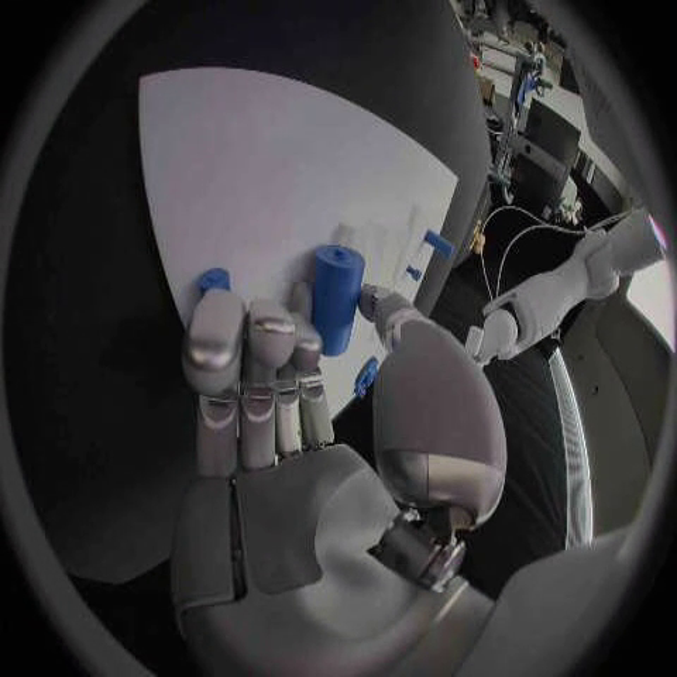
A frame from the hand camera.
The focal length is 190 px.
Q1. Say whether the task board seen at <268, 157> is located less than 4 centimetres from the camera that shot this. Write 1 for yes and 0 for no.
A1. 0

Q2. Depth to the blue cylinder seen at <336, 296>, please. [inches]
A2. The camera sees the blue cylinder seen at <336, 296> at a depth of 4.8 inches.

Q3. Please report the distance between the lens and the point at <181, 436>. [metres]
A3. The point at <181, 436> sits 0.111 metres from the camera.

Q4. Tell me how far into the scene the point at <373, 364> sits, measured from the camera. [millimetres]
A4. The range from the camera to the point at <373, 364> is 350 millimetres.

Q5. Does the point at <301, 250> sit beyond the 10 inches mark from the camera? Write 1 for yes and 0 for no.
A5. 0

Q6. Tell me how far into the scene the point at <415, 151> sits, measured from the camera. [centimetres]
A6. The camera sees the point at <415, 151> at a depth of 13.6 centimetres.

